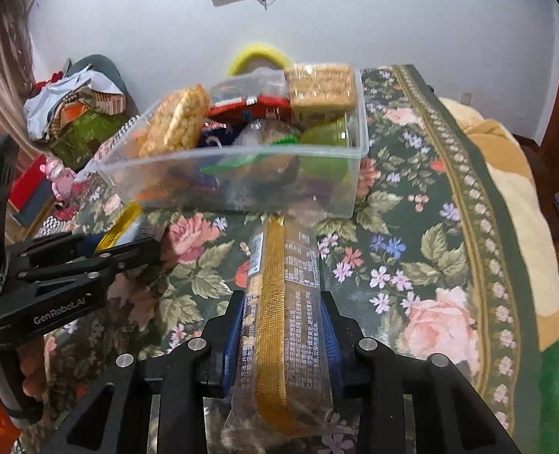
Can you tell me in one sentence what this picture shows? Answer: Black gripper jaws are around a clear plastic packet of brown food on a floral cloth, with a clear bin of other items behind it.
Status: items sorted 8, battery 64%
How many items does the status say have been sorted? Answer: 8 items
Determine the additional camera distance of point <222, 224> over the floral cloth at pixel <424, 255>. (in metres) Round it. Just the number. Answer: 0.06
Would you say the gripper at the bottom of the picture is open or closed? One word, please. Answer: Open
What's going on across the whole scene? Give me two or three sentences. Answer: A surface is covered with a dark green floral cloth, and a clear plastic bin full of packaged items sits on it. In front of the bin, a black gripper has its jaws around a transparent packet with brown contents. Another black gripper-like device and part of a hand show at the left, with a pile of fabric in the background.
